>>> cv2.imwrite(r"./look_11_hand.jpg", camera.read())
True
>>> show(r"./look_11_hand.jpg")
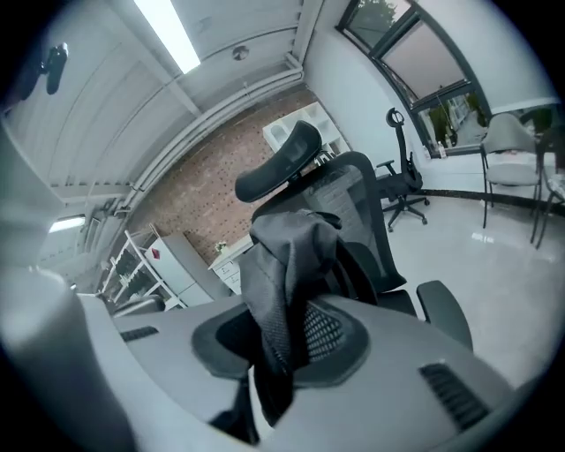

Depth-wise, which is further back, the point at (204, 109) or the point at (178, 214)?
point at (178, 214)
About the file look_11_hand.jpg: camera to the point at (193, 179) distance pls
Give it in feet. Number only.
6.3
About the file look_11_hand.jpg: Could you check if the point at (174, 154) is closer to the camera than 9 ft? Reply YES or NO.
YES.
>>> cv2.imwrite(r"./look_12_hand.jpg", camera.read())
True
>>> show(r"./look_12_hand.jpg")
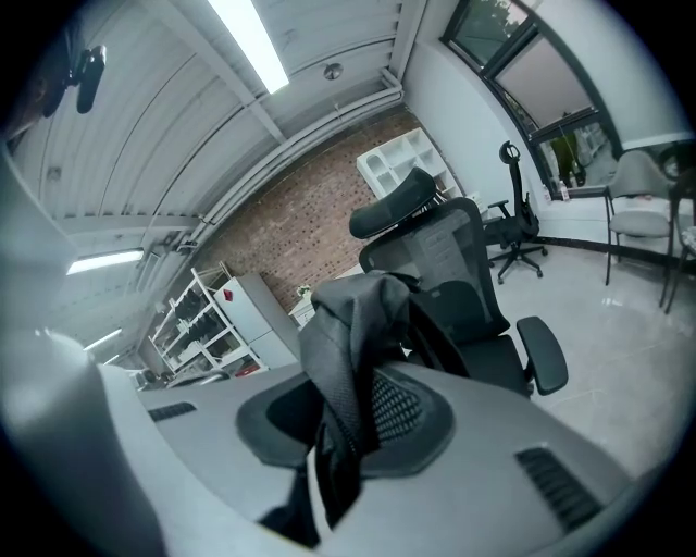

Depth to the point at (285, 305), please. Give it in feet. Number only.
8.3
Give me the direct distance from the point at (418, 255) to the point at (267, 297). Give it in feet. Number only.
7.3
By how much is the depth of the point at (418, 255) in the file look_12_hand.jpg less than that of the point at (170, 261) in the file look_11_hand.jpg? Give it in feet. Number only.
3.0
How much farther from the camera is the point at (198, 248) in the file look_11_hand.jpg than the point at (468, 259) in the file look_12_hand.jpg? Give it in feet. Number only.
5.4
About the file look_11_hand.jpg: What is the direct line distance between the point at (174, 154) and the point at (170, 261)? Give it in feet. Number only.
5.3
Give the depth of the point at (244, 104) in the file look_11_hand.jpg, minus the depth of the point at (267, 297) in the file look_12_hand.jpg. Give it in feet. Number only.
-2.1
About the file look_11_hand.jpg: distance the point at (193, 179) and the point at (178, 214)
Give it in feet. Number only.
2.2
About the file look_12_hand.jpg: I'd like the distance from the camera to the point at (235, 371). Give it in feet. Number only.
8.1
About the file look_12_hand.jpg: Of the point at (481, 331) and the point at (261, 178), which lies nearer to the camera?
point at (481, 331)
